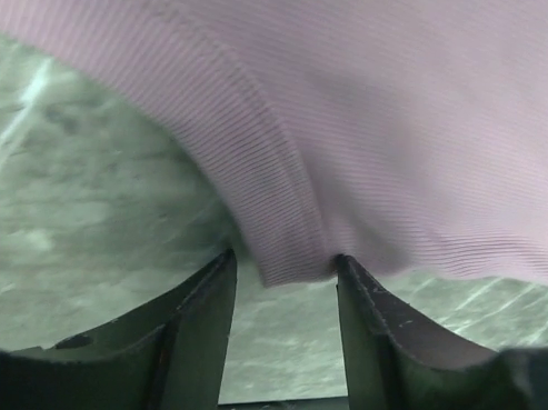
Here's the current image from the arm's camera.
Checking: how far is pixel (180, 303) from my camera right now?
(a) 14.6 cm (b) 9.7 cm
b

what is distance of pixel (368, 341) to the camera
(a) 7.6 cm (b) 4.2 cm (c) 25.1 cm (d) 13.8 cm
a

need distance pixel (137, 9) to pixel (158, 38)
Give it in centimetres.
0.7 cm.

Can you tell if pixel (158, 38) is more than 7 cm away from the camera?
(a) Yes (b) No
a

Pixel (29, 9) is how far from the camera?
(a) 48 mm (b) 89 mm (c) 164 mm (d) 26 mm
b

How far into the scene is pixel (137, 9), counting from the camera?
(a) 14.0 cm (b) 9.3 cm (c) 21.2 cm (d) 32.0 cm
b

